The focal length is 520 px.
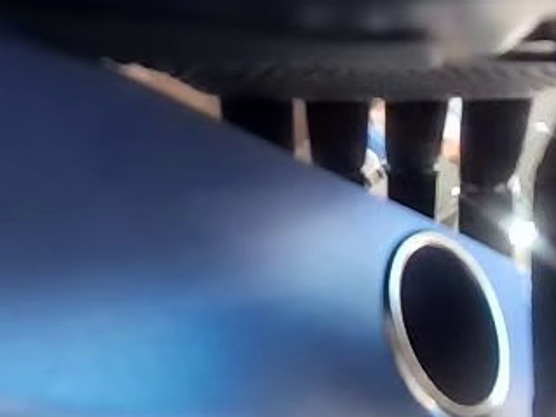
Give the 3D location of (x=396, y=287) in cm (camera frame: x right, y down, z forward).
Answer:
(1.8, 1.2, 7.9)

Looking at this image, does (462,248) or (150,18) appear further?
(462,248)

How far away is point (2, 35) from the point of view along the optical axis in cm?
5.8

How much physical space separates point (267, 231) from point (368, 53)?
27 mm

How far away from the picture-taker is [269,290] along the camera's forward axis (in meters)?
0.07

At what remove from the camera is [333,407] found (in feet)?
0.22

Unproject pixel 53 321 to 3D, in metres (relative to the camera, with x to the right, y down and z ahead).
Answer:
(-0.022, 0.011, 0.057)

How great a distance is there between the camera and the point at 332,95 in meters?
0.08

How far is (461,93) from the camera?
0.08 metres

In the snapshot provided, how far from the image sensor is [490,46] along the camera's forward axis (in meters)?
0.05

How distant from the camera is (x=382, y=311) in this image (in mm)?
75

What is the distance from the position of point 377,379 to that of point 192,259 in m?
0.03

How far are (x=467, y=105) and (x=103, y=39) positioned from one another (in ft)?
0.22

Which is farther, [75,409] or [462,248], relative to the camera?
[462,248]

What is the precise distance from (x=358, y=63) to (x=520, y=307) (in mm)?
57

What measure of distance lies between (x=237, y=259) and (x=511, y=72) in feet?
0.14

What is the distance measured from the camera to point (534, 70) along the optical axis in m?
0.07

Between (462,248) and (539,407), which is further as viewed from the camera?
(462,248)

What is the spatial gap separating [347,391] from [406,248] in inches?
0.99

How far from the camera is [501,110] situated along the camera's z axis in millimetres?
95

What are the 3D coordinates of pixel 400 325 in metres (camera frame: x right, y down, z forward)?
(0.018, 0.018, 0.076)
